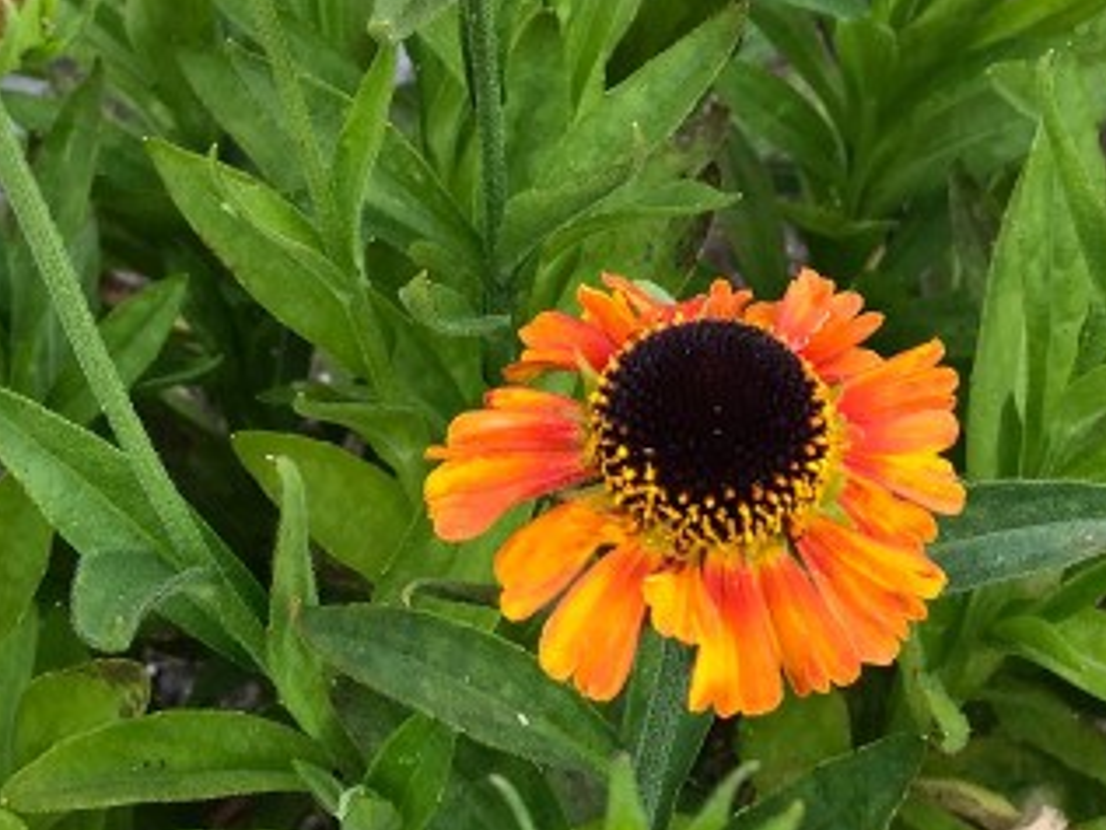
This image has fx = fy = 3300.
The real-world width of the dark brown flower center at pixel x=712, y=436 is close to 2.9 centimetres.
The distance from the camera to the orange flower at pixel x=708, y=485 is 40.2 centimetres.
The estimated depth of the dark brown flower center at pixel x=712, y=436 from the camera is 40.3 centimetres.
A gripper closing on the orange flower at pixel x=708, y=485 needs an opening of about 6.6 centimetres.
